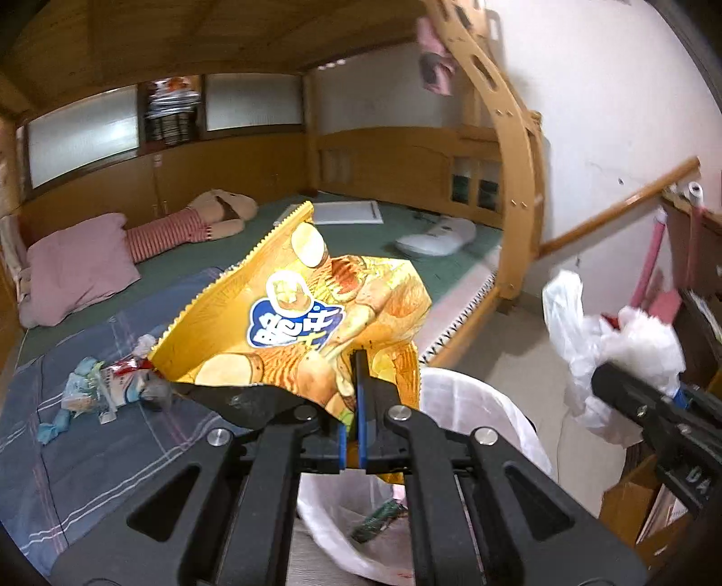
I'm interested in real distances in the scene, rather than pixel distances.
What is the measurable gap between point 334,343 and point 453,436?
1.99 inches

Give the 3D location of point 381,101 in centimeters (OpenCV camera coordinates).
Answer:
(17.9, -108.0, 132.2)

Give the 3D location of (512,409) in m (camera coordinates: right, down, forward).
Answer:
(0.202, 0.150, 0.281)

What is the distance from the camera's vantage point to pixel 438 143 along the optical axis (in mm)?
1139

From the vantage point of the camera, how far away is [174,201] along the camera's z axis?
1257 millimetres

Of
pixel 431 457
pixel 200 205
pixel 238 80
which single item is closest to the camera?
pixel 431 457

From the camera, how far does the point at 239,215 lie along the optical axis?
47.54 inches

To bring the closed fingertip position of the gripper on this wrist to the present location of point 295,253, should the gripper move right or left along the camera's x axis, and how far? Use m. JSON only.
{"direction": "left", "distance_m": 0.025}

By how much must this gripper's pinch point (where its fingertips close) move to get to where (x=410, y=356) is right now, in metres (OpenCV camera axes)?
(0.033, 0.002, 0.016)

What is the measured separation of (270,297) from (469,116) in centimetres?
127.2

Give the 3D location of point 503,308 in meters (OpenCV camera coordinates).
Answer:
(0.743, 0.089, 1.202)

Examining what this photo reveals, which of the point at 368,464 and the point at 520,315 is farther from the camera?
the point at 520,315

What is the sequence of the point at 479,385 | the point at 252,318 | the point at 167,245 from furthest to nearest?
the point at 167,245
the point at 479,385
the point at 252,318

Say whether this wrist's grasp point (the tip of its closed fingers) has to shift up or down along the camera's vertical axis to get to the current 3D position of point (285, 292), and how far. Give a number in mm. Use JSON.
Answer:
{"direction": "up", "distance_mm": 34}

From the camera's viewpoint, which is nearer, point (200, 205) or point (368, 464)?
point (368, 464)

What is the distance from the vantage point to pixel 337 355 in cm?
9.3

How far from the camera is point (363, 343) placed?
108 mm

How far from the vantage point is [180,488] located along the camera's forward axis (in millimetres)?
46

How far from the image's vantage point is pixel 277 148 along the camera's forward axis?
5.274 ft

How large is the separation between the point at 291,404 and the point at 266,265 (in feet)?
0.199

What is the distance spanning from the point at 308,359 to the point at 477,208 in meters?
1.278

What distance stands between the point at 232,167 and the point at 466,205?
4.338 ft

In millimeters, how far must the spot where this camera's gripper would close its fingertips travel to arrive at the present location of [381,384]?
38

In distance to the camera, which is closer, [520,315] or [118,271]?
[118,271]

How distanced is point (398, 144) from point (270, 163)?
32.97 inches

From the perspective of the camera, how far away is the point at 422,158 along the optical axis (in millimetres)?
1239

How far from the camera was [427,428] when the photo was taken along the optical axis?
2.76 inches
